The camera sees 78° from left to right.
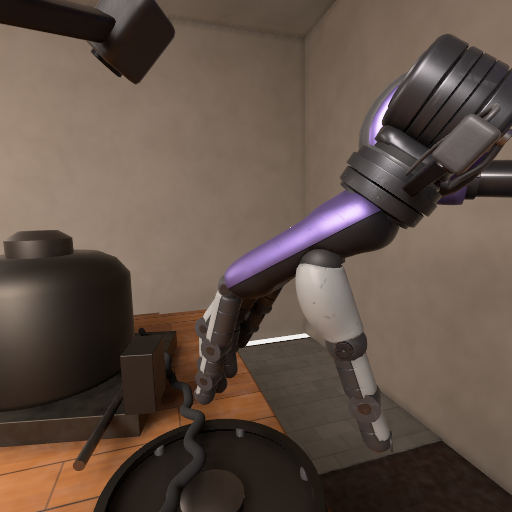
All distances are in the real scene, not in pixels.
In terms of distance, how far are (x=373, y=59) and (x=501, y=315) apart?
1.677 metres

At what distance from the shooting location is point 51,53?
92.41 inches

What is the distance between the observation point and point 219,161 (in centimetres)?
279.3

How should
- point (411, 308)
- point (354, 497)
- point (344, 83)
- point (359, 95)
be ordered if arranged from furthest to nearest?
point (344, 83) → point (359, 95) → point (411, 308) → point (354, 497)

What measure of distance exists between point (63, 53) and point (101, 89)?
13.23 inches

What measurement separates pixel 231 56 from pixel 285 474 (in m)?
3.046

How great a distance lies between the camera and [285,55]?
2.857 meters

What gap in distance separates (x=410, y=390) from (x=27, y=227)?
290.9cm

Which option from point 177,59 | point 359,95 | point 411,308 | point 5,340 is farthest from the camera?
point 177,59

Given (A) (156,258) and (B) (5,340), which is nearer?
(B) (5,340)

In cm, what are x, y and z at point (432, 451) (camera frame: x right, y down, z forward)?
(89.4, 99.0, 160.4)

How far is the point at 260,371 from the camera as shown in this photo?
96.23 inches

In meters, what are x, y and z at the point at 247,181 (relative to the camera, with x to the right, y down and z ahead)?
(-0.077, -0.679, 2.886)

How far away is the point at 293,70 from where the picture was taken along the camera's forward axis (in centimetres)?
289.4

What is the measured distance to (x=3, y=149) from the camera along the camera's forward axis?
232.9 centimetres

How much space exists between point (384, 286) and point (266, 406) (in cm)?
156.8

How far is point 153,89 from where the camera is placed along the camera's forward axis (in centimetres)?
257.4

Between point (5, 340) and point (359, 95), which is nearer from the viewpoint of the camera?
point (5, 340)

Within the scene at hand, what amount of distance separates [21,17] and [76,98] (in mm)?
2914

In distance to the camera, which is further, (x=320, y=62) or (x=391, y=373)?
(x=320, y=62)

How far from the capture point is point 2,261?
67.1 centimetres

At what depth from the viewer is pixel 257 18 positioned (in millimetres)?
2581

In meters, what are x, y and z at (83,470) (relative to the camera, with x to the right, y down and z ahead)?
(-0.294, 0.366, 0.540)
